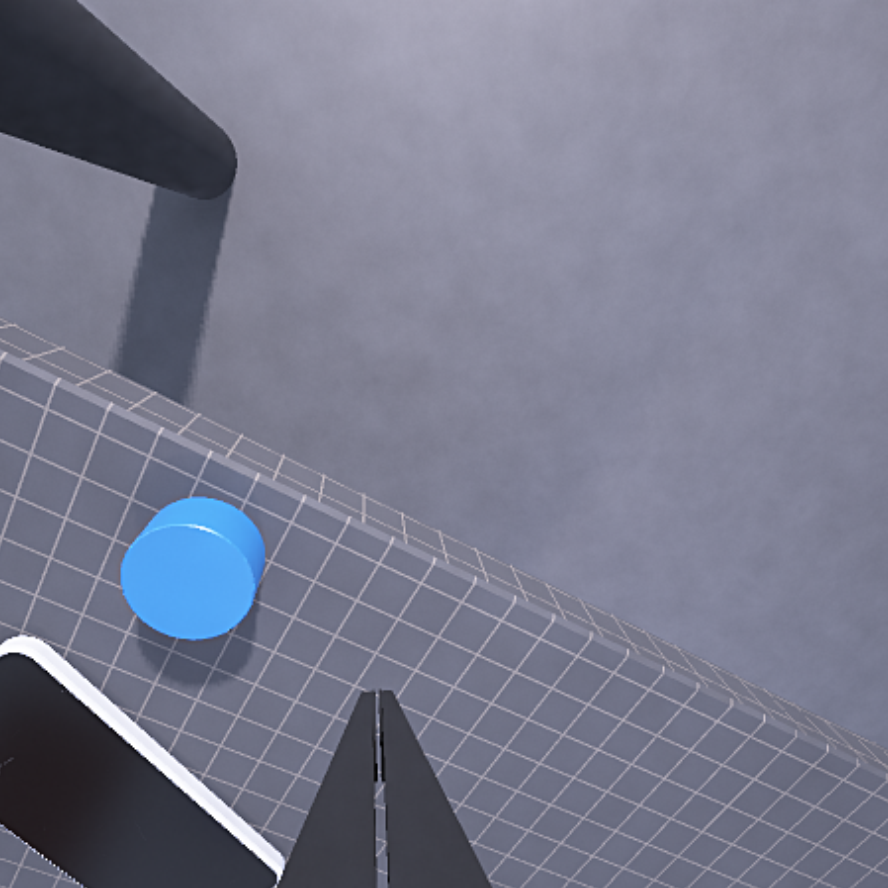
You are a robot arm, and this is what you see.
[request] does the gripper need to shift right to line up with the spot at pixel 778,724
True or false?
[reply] true
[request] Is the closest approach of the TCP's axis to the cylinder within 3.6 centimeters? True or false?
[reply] false
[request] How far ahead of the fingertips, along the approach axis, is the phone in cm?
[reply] Roughly 5.2 centimeters.
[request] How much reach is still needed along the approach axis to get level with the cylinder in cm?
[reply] Looks like 3.9 centimeters.
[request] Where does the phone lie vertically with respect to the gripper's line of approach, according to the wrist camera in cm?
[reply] Moving 8.5 centimeters down aligns it.
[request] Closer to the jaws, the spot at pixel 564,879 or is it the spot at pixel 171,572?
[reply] The spot at pixel 171,572 is nearer.
